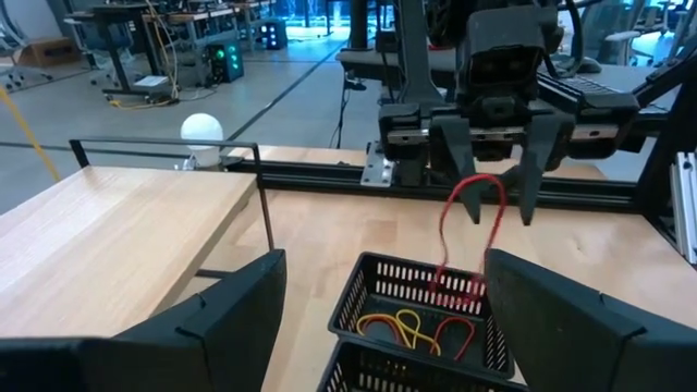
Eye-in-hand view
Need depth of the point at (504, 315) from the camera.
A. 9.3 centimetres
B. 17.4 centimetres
A
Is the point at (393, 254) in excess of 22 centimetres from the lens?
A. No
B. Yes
B
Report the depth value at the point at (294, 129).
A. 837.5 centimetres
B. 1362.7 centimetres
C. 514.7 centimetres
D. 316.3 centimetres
D
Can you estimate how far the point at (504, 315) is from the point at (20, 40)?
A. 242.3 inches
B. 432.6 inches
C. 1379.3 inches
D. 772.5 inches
A
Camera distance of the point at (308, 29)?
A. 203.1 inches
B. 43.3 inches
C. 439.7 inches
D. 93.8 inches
A
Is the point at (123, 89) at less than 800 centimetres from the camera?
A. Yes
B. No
A
